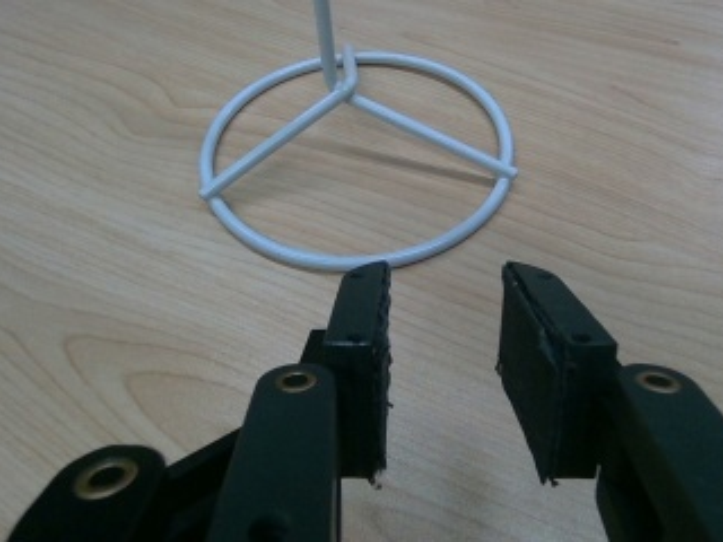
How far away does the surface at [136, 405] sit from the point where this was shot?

The depth is 158 mm.

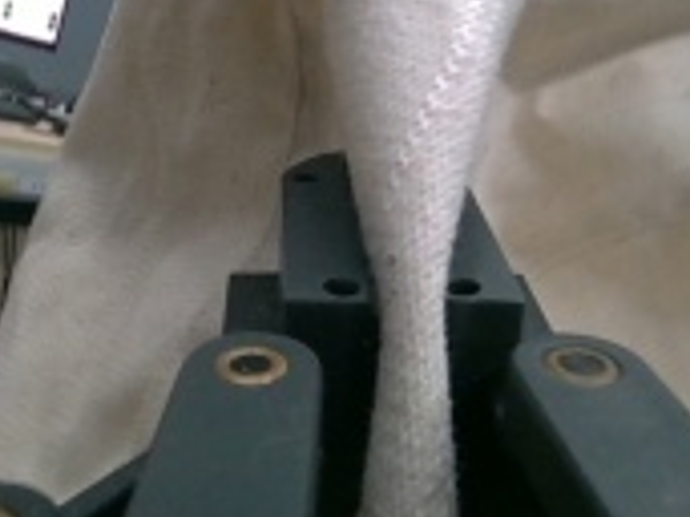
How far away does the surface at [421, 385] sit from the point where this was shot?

The depth is 83 mm.

